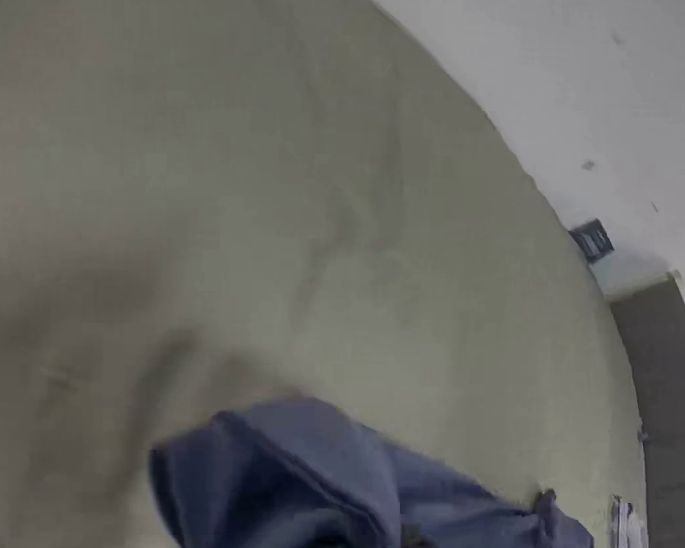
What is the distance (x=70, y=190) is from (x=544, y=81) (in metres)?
1.132

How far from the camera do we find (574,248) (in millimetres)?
1110

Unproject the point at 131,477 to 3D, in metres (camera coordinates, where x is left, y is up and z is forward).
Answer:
(0.110, -0.094, 0.150)

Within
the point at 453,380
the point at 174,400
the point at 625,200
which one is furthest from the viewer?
the point at 625,200

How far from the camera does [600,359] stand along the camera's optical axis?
0.832 meters

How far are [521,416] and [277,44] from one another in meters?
0.548

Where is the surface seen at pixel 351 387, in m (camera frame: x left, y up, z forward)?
(-0.006, -0.082, 0.264)

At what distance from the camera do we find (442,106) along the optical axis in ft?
2.366

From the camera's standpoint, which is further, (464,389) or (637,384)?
(637,384)

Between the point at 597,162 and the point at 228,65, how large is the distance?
1151 millimetres

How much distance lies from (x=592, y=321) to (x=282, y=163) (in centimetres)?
96.5

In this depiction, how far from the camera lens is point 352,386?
266 millimetres

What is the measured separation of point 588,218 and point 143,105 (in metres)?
1.356

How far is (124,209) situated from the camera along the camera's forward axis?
214 millimetres

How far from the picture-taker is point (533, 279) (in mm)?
641

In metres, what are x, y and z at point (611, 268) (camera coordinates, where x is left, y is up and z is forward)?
(-1.055, 0.080, 1.253)

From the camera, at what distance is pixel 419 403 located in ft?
0.995

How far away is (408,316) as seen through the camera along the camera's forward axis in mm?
342

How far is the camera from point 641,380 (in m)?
0.940

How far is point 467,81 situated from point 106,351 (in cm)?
110.7

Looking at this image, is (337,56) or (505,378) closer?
(505,378)

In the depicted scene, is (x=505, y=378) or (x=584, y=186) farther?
(x=584, y=186)

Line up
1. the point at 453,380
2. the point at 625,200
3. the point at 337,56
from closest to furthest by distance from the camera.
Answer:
1. the point at 453,380
2. the point at 337,56
3. the point at 625,200
